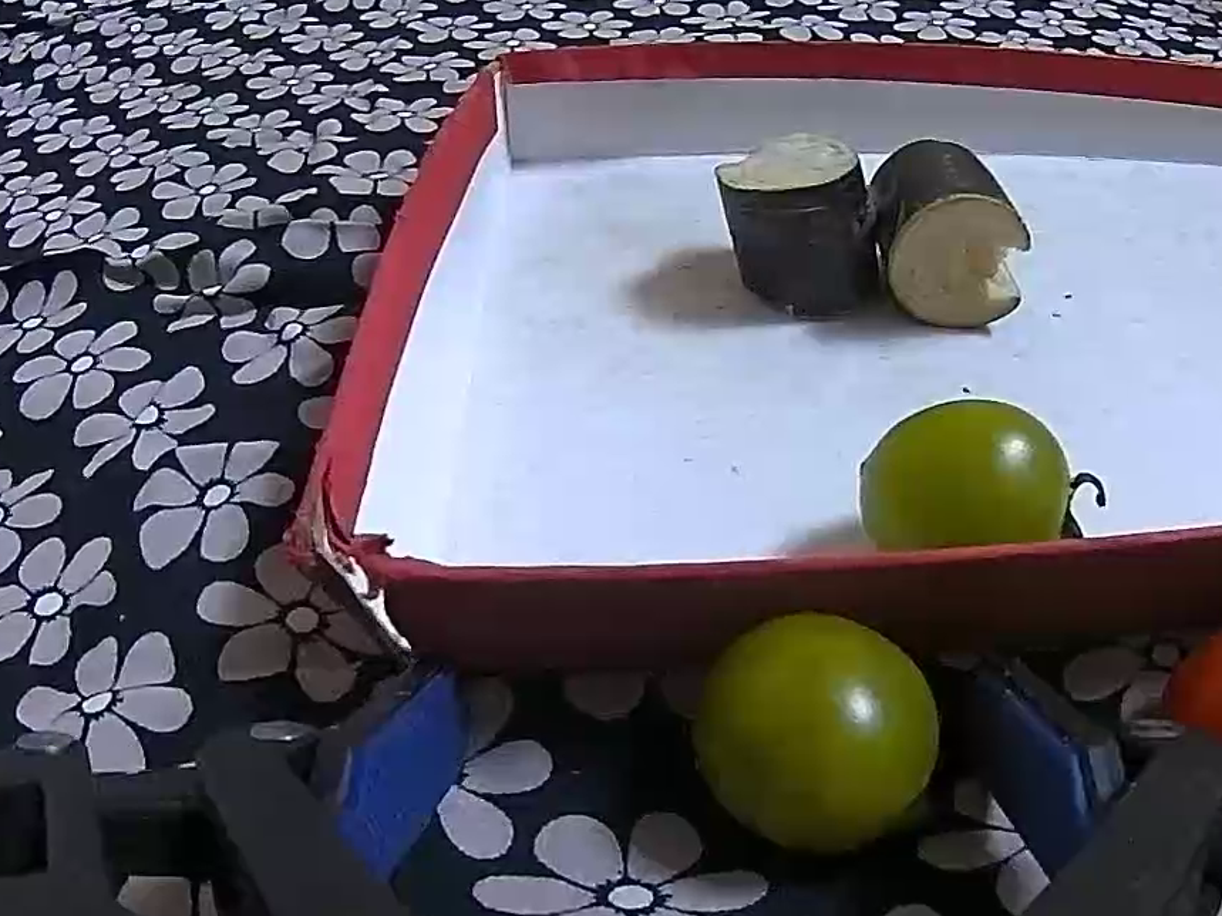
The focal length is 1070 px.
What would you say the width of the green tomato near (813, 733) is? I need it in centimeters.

3.3 cm

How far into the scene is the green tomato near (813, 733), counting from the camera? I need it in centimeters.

13.1 cm

